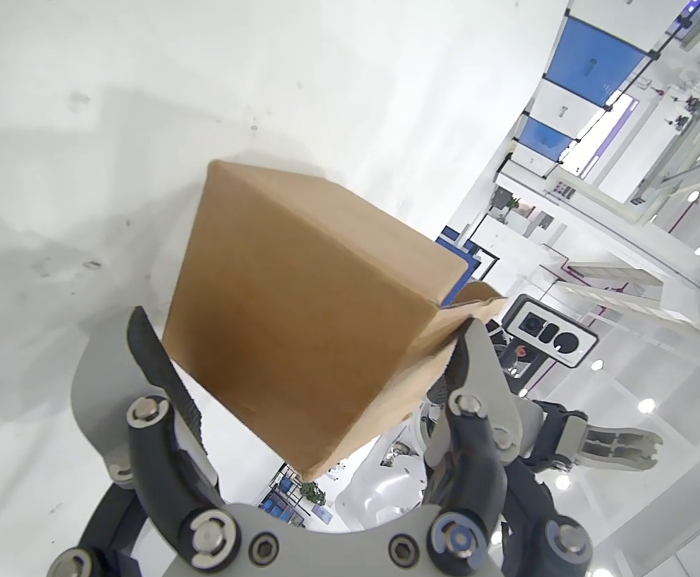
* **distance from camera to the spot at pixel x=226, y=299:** 10.8 centimeters.
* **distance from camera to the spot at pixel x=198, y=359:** 11.9 centimeters.
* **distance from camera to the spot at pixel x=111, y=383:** 7.8 centimeters.
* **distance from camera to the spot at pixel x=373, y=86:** 15.9 centimeters.
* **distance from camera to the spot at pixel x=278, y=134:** 12.3 centimeters.
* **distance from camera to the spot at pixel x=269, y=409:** 11.2 centimeters.
